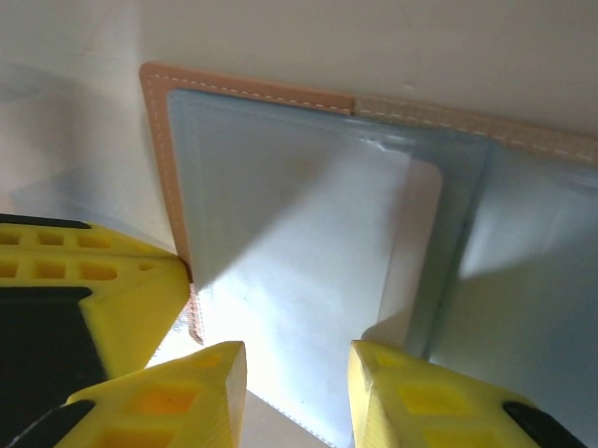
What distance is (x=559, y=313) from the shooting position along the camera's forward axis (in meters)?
0.071

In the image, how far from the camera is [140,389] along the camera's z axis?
0.225ft

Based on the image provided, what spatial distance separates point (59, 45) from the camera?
0.400 ft

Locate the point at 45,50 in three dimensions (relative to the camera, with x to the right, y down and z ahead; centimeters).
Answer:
(-8.5, -5.8, 12.7)

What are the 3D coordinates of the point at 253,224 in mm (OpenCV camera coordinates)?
(-12, 0, 101)

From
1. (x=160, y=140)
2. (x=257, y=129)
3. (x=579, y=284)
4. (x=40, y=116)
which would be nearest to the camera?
(x=579, y=284)

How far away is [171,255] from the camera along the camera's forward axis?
0.132m

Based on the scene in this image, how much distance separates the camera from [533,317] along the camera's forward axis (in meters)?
0.074

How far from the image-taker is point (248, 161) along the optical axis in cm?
9.3

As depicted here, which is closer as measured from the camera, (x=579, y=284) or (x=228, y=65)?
(x=579, y=284)

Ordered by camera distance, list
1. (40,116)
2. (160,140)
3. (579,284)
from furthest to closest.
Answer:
(40,116) → (160,140) → (579,284)

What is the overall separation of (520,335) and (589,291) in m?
0.016

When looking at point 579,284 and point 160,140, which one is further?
point 160,140

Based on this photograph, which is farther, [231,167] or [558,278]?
[231,167]

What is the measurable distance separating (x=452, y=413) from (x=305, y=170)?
5.4cm

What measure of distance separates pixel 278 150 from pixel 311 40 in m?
0.024

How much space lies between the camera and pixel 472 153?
2.63 inches

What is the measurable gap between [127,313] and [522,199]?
9.8 centimetres

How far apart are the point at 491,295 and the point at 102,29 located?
0.394 feet

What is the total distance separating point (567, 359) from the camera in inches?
2.89

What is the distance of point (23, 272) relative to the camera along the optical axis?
10.0 centimetres

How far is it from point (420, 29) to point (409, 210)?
32 millimetres

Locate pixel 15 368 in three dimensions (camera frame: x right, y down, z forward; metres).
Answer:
(-0.068, 0.035, 0.092)
